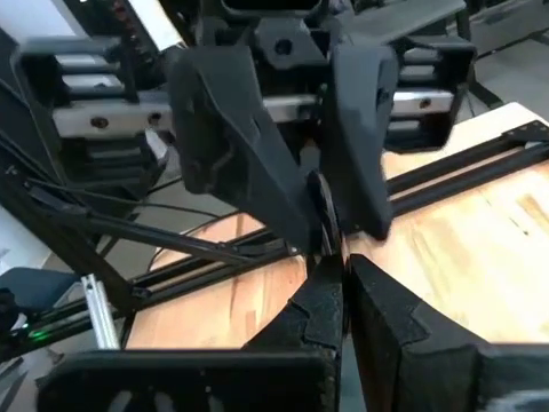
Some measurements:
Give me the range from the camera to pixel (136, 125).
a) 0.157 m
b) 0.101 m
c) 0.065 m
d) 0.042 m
a)
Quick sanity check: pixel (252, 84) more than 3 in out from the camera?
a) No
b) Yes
b)
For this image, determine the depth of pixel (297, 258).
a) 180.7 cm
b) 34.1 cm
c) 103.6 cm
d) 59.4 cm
d)
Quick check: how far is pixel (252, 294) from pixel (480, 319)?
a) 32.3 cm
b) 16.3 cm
a)
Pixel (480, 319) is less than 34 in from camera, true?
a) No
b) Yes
b)
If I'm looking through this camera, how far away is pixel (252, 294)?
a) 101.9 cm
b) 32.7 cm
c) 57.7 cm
c)
